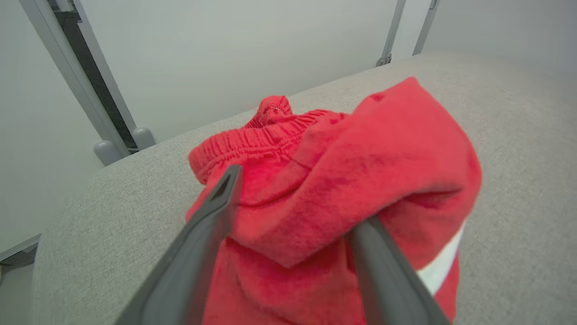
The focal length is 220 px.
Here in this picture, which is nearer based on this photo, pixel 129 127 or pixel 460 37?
pixel 129 127

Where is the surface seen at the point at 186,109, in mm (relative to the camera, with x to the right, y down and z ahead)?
(-253, -129, 551)

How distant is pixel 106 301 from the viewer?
165mm

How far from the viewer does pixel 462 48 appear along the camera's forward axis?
69.5 cm

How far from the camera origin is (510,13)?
0.564 meters

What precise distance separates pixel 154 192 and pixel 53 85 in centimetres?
33.4

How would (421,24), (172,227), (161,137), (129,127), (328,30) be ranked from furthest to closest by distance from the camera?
1. (421,24)
2. (328,30)
3. (161,137)
4. (129,127)
5. (172,227)

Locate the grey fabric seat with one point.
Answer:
(135, 190)

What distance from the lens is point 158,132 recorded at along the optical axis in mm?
538

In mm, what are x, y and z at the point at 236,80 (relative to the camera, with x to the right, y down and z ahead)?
(-135, -217, 589)

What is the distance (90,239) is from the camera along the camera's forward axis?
20.8 cm

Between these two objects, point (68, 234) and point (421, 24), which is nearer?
point (68, 234)

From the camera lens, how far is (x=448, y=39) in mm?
719

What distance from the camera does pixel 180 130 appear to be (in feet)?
1.865

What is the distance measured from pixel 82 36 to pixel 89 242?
36.4cm

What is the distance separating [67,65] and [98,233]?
0.344 meters

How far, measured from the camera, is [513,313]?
0.483 feet

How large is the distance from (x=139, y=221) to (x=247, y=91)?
1.622 ft
